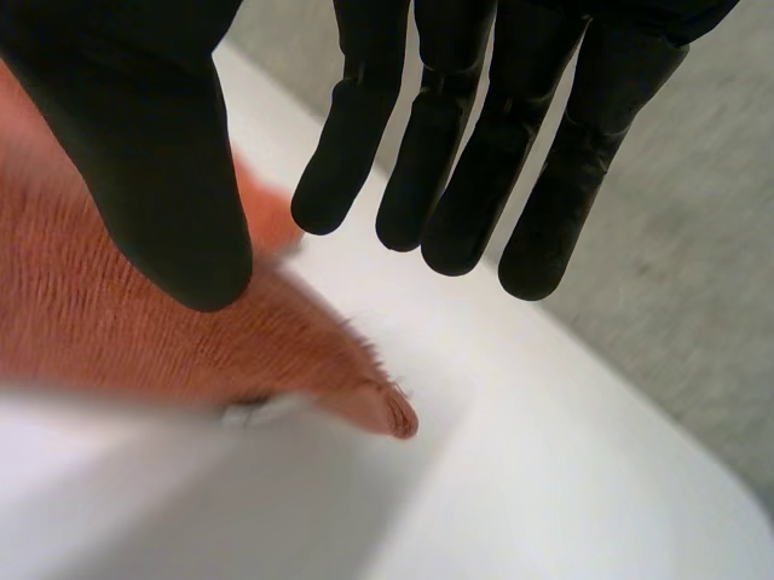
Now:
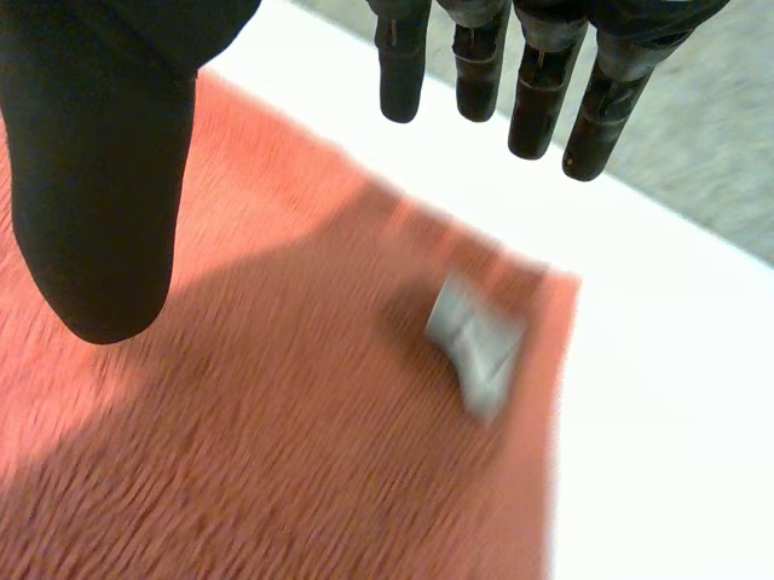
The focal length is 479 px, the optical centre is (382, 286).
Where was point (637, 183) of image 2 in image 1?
[617, 365]
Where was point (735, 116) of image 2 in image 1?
[709, 328]
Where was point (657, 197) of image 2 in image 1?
[633, 382]
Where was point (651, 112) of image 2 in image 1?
[636, 307]
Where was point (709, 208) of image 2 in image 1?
[679, 404]
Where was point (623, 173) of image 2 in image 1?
[605, 353]
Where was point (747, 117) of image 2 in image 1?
[719, 332]
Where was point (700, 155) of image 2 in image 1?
[676, 354]
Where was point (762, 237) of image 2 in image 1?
[726, 443]
